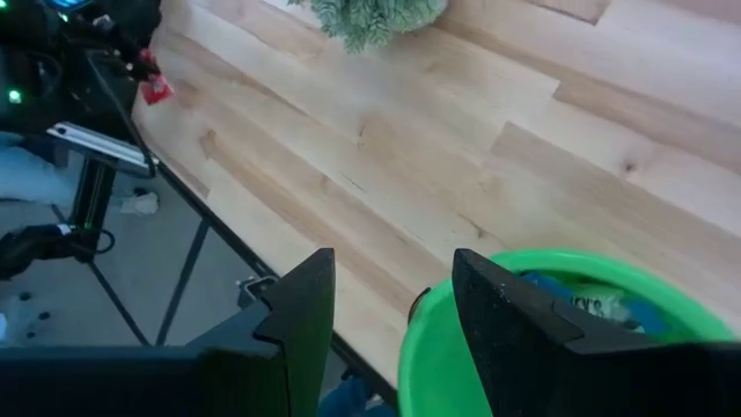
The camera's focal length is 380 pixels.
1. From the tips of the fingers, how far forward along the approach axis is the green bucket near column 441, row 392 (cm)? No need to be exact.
9
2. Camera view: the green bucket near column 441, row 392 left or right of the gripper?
right
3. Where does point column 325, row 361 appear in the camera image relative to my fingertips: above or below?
below
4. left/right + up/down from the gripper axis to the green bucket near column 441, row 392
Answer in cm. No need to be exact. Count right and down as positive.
(4, 15)
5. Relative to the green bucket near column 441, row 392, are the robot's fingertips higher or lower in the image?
higher
